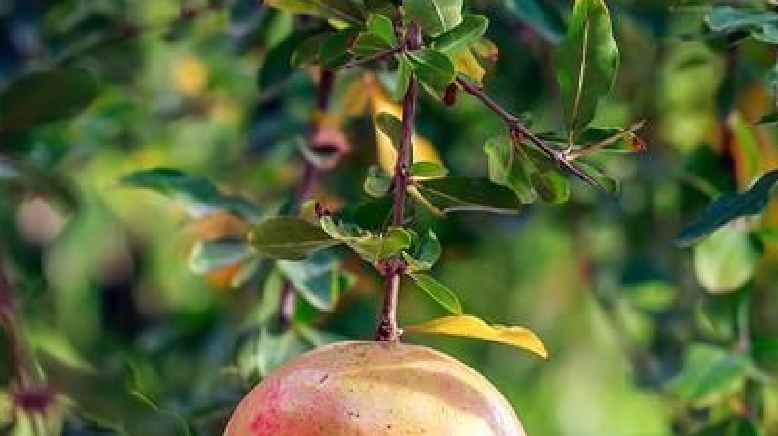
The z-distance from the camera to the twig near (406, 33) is 85 cm.
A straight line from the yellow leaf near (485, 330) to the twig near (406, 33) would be 9 cm long.
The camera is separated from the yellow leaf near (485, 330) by 83 cm.
